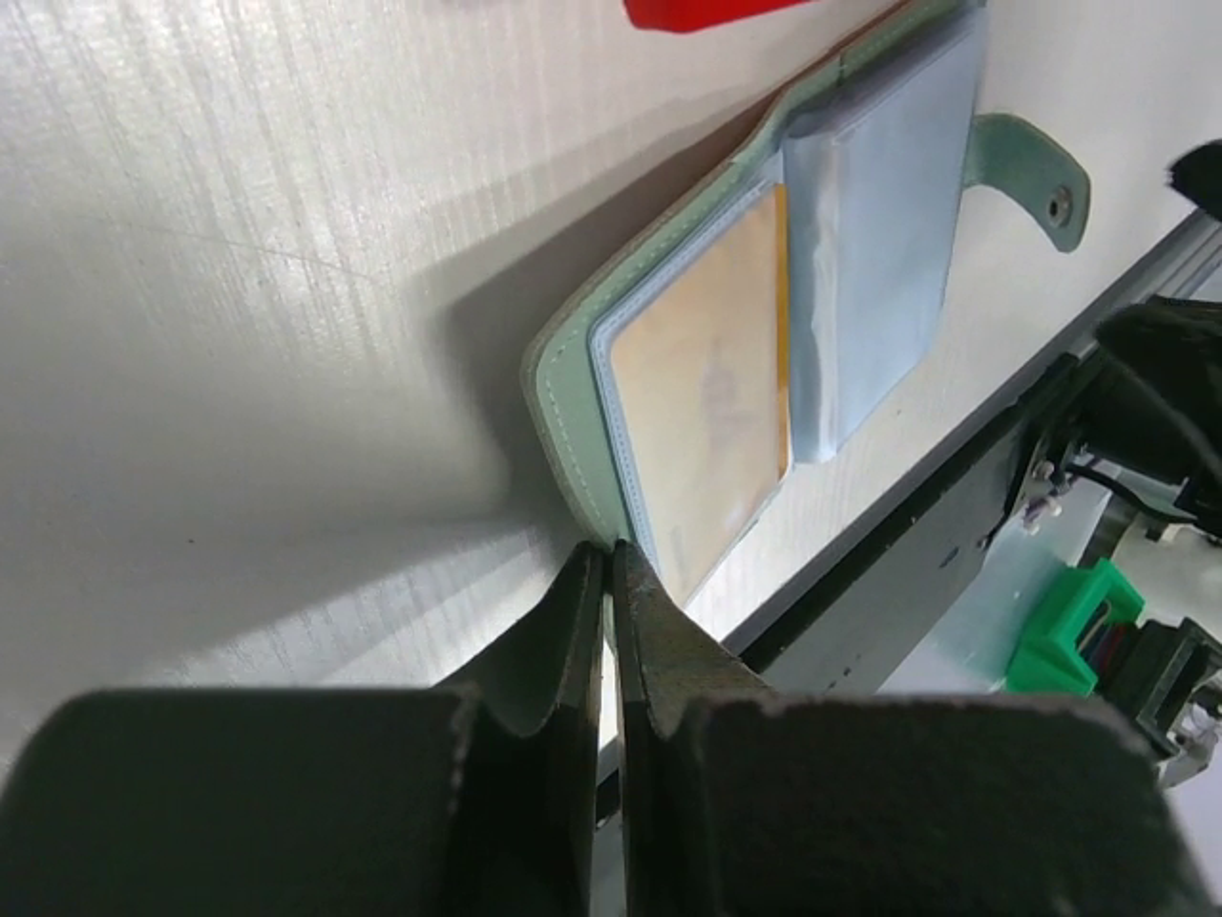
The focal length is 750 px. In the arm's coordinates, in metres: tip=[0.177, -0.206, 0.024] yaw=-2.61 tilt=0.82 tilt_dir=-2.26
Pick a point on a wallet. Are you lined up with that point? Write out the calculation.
Wallet: pixel (718, 362)
Going straight down, the gripper lands at: (566, 522)
Gap right in the picture ~ 0.026 m
Gap up in the picture ~ 0.033 m
Picture right, in the arm's axes = (cos(yaw), sin(yaw)) = (cos(-2.61), sin(-2.61)) = (-0.862, -0.507)
Picture up, in the arm's axes = (-sin(yaw), cos(yaw)) = (0.507, -0.862)
Move = gap right * picture right + gap up * picture up = 0.026 * (-0.862, -0.507) + 0.033 * (0.507, -0.862) = (-0.006, -0.042) m
New position = tip + move = (0.177, -0.206) + (-0.006, -0.042) = (0.171, -0.248) m
Length of the move = sqrt((-0.006)**2 + (-0.042)**2) = 0.042 m
Lined up (within 0.02 m)? 0.042 >= 0.02, so no
